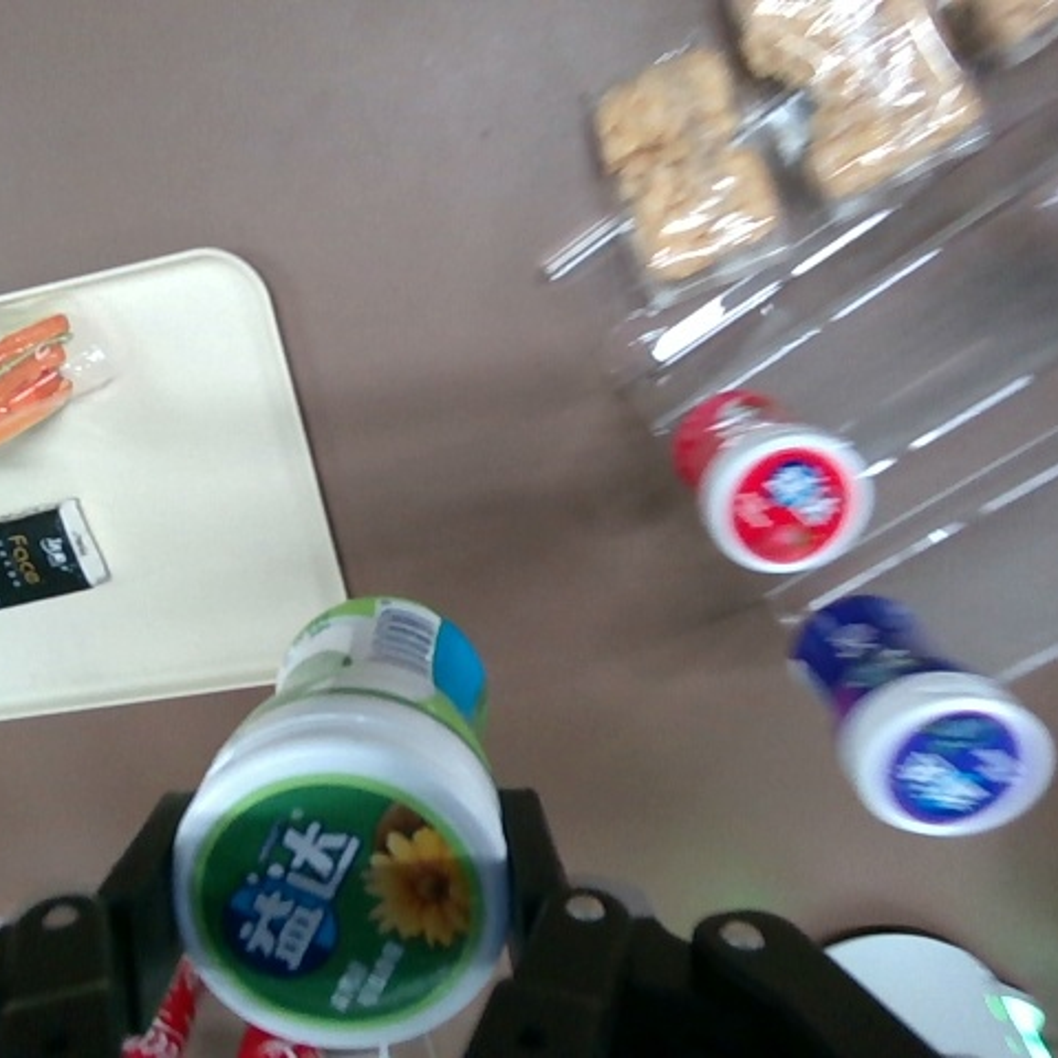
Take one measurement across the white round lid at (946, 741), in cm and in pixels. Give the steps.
Actual size ≈ 5.4 cm
Edge pixels: (946, 673), (946, 834)
Size in the image = 834 - 673 = 161 px
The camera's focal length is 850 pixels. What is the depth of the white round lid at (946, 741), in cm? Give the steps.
Distance = focal length · actual size / size in the image = 850 · 5.4 / 161 = 28.5 cm
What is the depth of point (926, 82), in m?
0.359
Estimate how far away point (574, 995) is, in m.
0.085
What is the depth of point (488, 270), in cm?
45.3
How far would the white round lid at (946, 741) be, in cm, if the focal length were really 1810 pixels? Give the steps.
Distance = focal length · actual size / size in the image = 1810 · 5.4 / 161 = 60.7 cm
